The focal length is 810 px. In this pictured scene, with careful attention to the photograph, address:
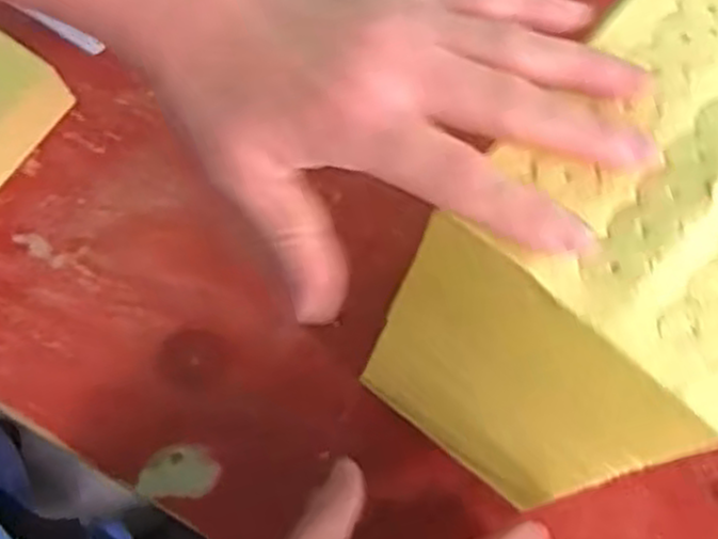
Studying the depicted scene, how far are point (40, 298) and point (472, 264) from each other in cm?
30.9

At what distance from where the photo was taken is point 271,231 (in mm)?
272

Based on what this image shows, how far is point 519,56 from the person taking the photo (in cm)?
27.4

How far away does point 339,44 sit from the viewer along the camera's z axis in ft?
0.849

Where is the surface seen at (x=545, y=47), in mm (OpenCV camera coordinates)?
(63, -76, 275)

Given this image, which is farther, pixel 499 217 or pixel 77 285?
pixel 77 285

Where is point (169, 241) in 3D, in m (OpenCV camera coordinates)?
(-0.119, -0.018, 0.504)

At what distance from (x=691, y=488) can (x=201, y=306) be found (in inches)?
12.07

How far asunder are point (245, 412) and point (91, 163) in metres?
0.190

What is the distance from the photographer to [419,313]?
0.349 meters

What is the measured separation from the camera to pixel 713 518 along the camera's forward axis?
464 mm

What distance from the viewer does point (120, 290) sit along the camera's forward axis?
1.607 ft

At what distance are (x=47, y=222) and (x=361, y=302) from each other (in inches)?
7.92

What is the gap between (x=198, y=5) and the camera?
0.846 ft

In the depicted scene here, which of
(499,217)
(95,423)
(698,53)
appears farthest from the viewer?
(95,423)

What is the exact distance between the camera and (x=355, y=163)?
10.24 inches

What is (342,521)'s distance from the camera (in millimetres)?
392

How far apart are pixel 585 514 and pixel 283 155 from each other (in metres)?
0.305

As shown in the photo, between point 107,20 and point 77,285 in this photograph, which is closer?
point 107,20

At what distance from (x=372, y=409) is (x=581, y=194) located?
0.778ft

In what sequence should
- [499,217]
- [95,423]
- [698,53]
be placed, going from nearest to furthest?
[499,217] < [698,53] < [95,423]

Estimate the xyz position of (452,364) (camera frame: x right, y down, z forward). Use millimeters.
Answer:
(42, 42, 365)

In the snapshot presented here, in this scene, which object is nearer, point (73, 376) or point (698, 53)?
point (698, 53)
